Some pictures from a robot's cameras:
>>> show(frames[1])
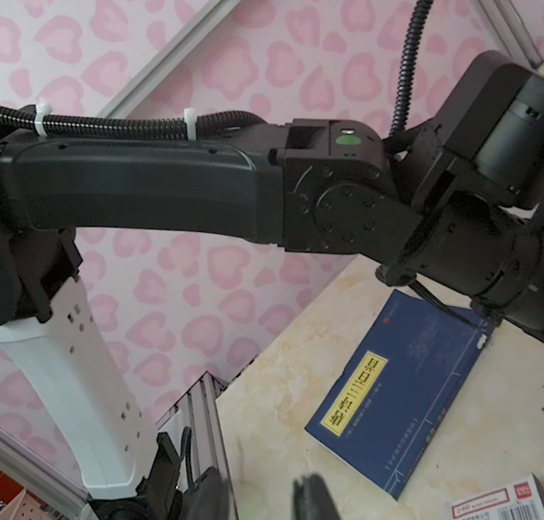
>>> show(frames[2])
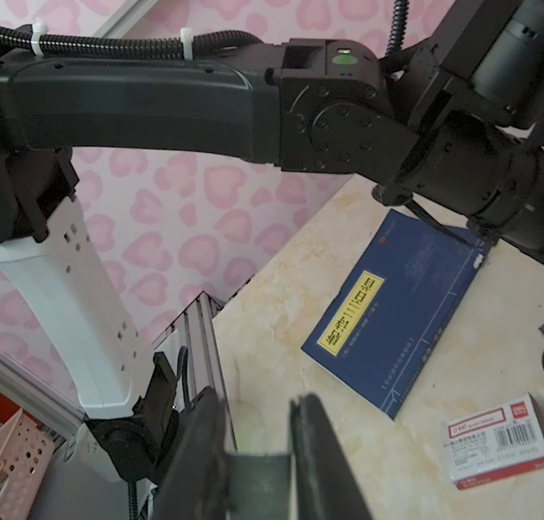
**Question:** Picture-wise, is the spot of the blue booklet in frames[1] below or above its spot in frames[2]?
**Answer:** Below

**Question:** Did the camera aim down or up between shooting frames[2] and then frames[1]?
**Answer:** Up

